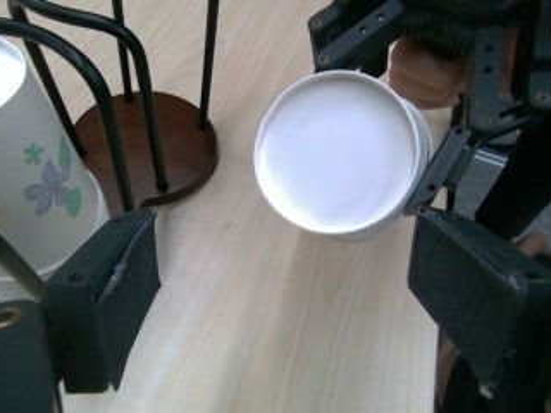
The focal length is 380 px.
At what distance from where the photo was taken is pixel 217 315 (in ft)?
0.72

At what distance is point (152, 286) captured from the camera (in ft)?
0.32

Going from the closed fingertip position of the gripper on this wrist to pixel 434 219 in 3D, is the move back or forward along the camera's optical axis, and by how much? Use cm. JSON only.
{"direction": "back", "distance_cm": 2.0}

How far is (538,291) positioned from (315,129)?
0.08 metres

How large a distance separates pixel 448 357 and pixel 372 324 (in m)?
0.10

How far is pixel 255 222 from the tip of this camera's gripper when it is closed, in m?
0.15

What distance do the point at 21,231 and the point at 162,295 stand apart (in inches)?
3.88

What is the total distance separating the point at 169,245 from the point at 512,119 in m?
0.19

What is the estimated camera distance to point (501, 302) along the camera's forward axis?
0.07 m

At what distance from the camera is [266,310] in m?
0.23

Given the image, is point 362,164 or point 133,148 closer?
point 362,164

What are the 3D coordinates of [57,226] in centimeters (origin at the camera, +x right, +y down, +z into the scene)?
(-9.1, 0.8, 14.9)

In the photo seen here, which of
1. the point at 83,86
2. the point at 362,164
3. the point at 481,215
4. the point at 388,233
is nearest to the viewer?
the point at 362,164

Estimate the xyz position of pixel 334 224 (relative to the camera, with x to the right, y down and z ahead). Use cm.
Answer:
(1.9, 0.6, 12.6)

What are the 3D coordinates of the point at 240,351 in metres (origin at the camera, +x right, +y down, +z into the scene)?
(-0.020, 0.083, 0.211)

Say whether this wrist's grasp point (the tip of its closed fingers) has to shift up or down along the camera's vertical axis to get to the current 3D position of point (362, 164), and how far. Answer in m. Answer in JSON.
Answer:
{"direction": "up", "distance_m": 0.021}

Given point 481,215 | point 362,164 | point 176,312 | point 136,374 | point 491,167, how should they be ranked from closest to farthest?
point 362,164 < point 136,374 < point 176,312 < point 481,215 < point 491,167

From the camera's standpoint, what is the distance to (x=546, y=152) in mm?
413

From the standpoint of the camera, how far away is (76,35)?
0.34 m

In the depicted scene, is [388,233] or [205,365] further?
[388,233]

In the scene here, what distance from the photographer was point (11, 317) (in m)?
0.06

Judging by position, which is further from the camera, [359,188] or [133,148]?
[133,148]

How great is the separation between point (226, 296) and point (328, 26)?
6.33 inches

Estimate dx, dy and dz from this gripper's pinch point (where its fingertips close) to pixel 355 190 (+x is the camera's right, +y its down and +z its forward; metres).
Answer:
(0.025, -0.013, 0.011)

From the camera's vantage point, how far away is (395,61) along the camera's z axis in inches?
8.22

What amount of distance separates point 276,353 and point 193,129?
171 millimetres

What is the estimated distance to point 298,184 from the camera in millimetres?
130
